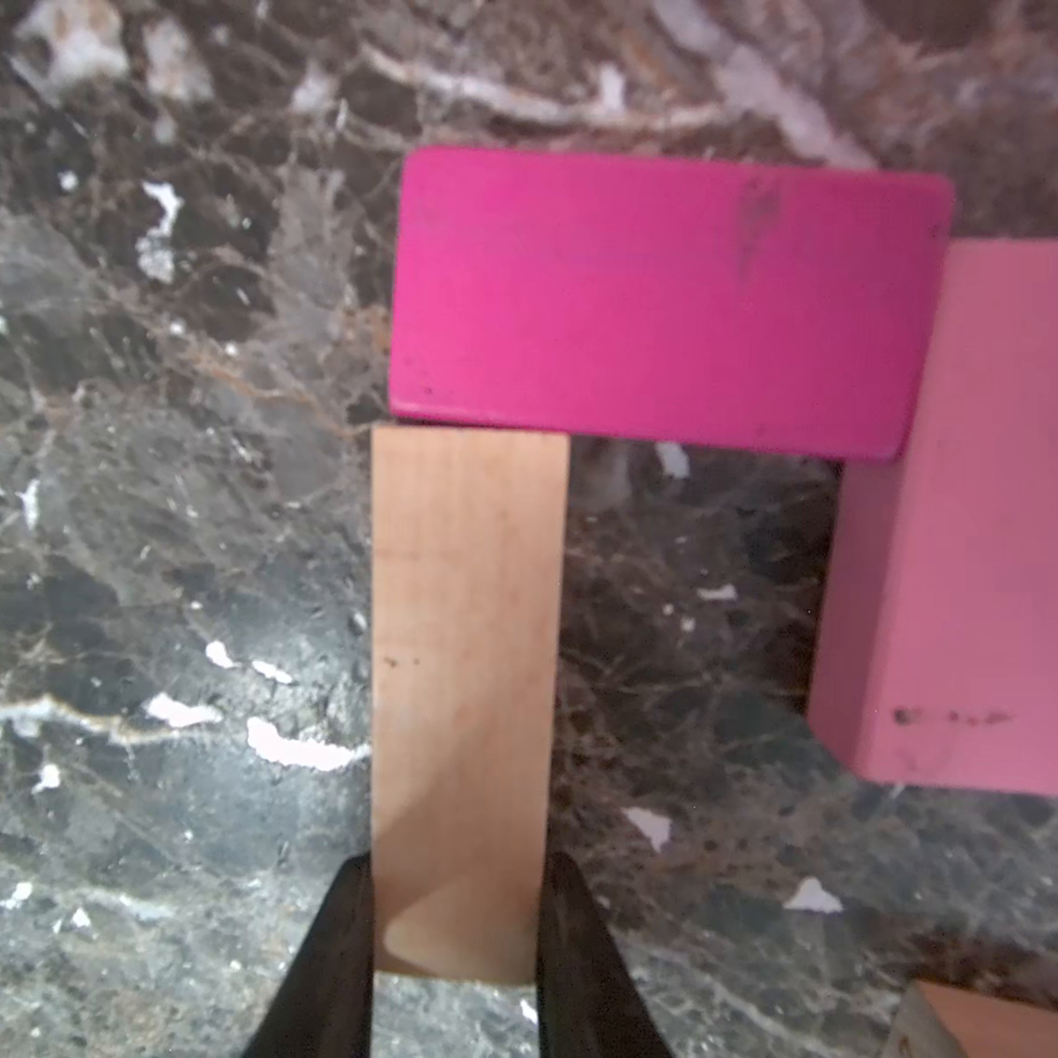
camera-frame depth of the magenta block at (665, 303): 6.8 centimeters
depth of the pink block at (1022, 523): 6.8 centimeters
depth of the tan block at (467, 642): 7.7 centimeters
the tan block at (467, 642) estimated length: 7.3 centimeters
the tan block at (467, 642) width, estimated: 2.4 centimeters
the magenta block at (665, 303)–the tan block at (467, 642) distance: 4.5 centimeters
